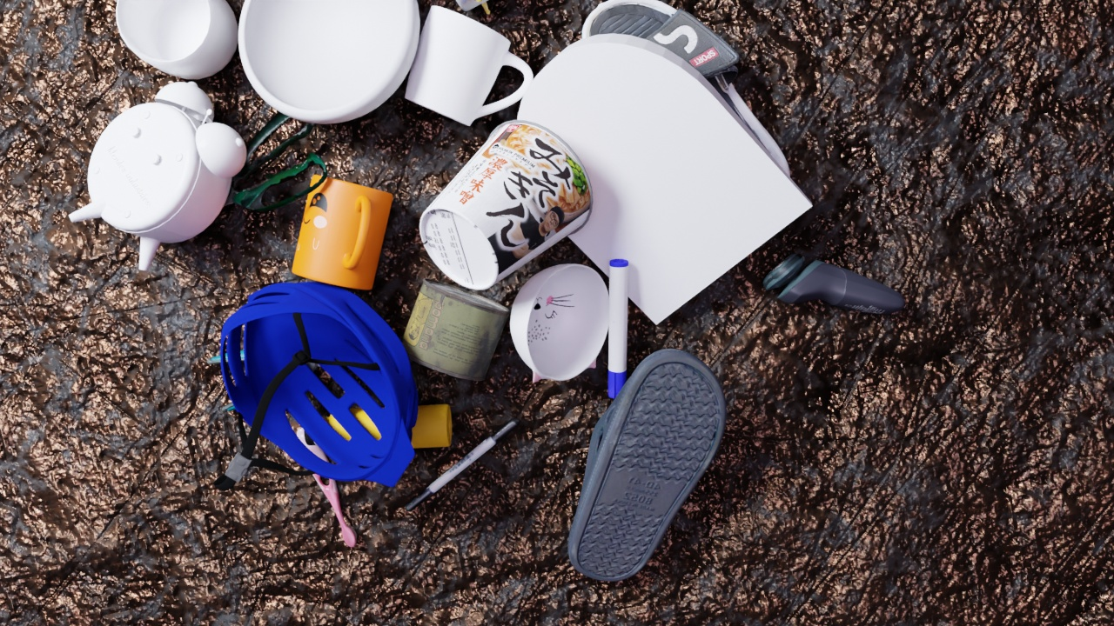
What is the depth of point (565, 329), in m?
0.759
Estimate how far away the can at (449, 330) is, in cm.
77.9
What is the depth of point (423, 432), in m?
0.789
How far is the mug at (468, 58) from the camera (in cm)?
76.4
